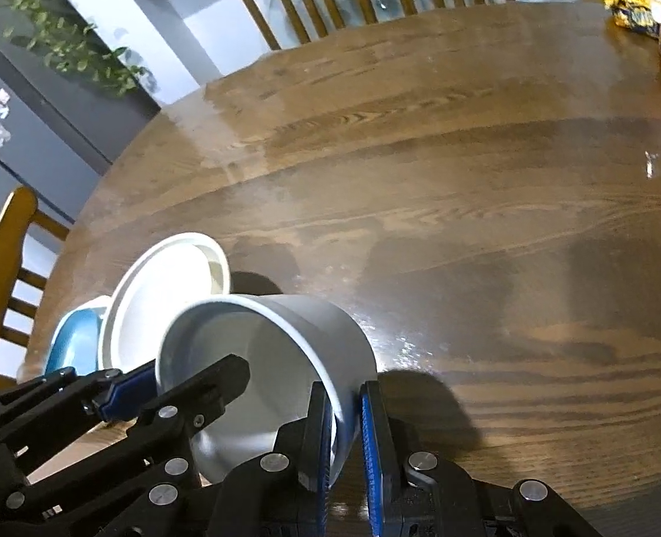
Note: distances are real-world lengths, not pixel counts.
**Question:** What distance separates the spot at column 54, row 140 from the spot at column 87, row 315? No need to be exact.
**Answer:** Approximately 1008 millimetres

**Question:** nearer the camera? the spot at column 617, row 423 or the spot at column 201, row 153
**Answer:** The spot at column 617, row 423

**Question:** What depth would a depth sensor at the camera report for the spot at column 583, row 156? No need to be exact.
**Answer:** Approximately 228 millimetres

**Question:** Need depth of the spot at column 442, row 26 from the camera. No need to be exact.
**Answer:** Approximately 401 millimetres

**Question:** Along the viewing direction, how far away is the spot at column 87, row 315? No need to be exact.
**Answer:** Approximately 320 millimetres

